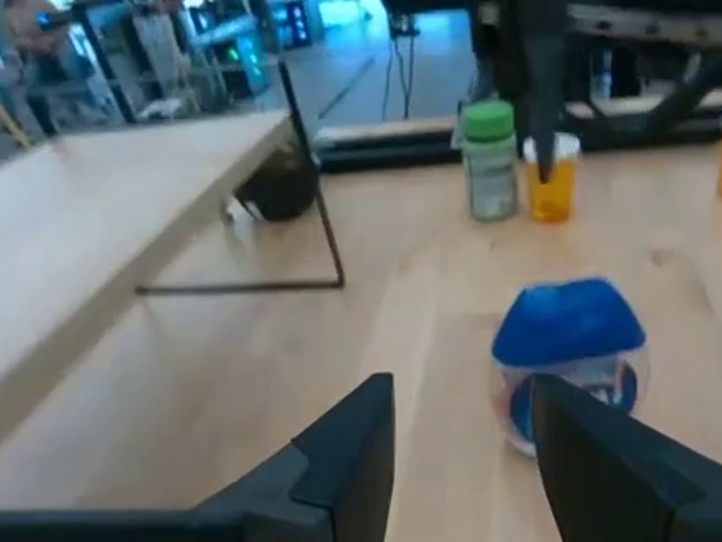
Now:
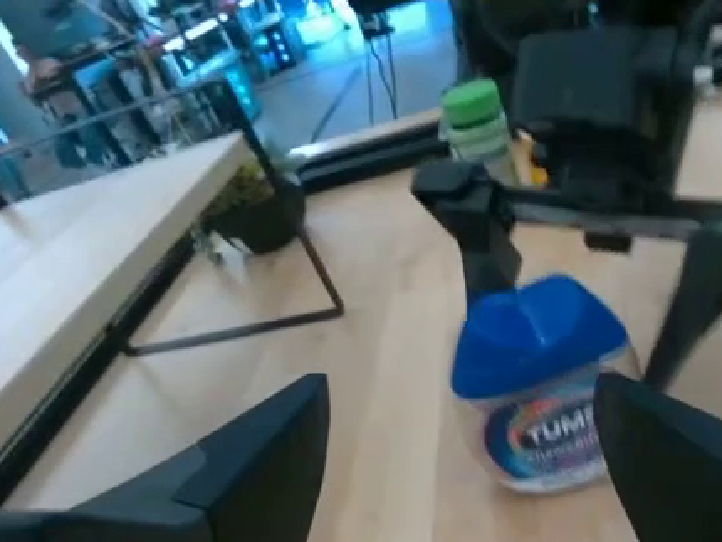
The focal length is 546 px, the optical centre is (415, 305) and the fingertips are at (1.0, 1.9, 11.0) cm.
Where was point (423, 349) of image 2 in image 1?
[413, 327]
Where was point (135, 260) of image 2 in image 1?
[187, 216]
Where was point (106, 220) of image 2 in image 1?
[154, 173]
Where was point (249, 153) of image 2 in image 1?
[290, 132]
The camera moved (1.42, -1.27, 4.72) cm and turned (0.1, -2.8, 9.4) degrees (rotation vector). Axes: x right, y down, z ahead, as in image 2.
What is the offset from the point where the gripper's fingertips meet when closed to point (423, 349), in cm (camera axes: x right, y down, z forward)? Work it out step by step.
In image 1: (413, 327)
Lens distortion: small
Without the rotation = (413, 327) rotated by (-0.1, 2.8, -9.4) degrees = (443, 326)
Parallax in y = 326 - 349 = -23 px
Pixels from centre = 326 - 305 = 21 px
Depth = (focal length * move down - pixels from centre * move ahead) / parallax = (546 * (-1.27) - 21 * 4.72) / (-23) = (-693.42 - 99.12) / (-23) = -792.54 / (-23) = 34.5 cm
Right of the camera = (x - centre x) * depth / focal length = (423 - 415) * 34.5 / 546 = 0.5 cm
Down from the camera = (y - centre y) * depth / focal length = (349 - 305) * 34.5 / 546 = 2.8 cm
Offset = (right, down, depth) - fingertips = (0.5, 2.8, 34.5) - (1.0, 1.9, 11.0) = (-0.5, 0.9, 23.5) cm
Between the fingers? no
